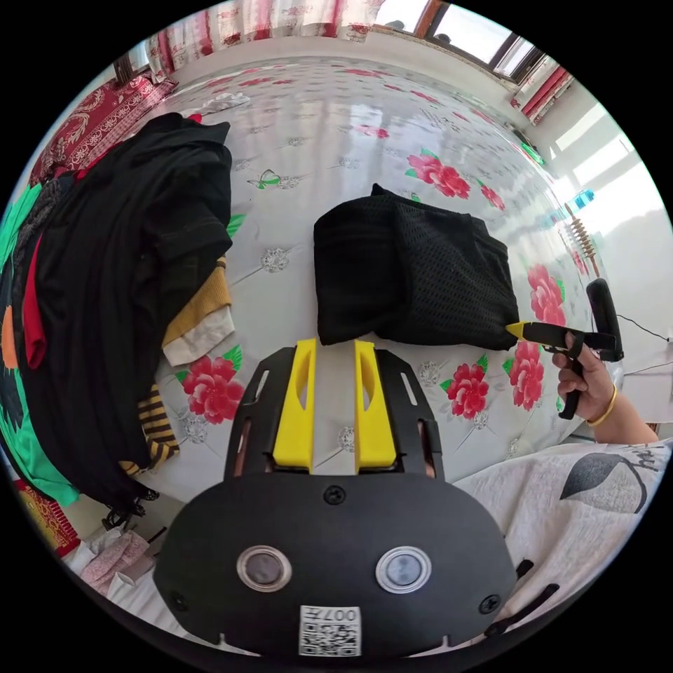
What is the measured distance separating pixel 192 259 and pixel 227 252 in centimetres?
7.8

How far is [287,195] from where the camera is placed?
0.841ft

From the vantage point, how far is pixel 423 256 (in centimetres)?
22.2

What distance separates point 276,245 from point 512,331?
0.385 metres

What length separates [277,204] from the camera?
0.252 meters

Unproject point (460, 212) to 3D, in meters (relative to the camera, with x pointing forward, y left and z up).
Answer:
(0.301, -0.241, 0.259)

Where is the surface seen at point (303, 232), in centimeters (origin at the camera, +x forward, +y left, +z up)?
(25.0, 5.1, 15.3)

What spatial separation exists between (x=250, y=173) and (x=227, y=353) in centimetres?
32.1

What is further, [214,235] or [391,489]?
[214,235]

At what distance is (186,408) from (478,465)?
0.458 m

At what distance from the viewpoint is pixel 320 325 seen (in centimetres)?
22.9

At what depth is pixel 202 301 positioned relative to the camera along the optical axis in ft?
0.677

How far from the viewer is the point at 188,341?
0.681ft

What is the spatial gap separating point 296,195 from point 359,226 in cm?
12.8

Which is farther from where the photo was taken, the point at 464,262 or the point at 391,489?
the point at 464,262

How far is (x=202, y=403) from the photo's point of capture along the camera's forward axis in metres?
0.210

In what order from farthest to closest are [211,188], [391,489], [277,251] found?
[277,251]
[211,188]
[391,489]

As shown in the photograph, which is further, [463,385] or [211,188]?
[463,385]

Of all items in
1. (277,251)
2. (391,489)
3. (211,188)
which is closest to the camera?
(391,489)

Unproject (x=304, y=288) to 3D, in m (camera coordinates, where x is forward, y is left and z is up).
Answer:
(0.241, 0.045, 0.067)

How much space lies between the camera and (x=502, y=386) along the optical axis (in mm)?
271

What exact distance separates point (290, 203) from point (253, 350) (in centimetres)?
22.6

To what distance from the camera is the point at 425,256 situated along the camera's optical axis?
0.731 feet
